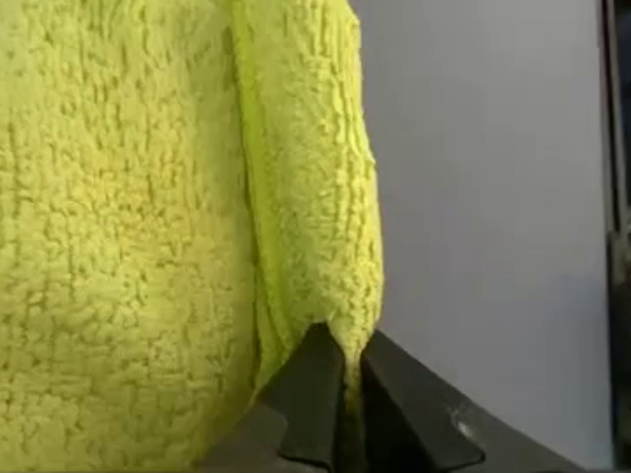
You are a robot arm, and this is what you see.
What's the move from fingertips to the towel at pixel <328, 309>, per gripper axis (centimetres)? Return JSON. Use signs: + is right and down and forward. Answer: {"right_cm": -0.4, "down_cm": -1.2, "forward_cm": -0.3}
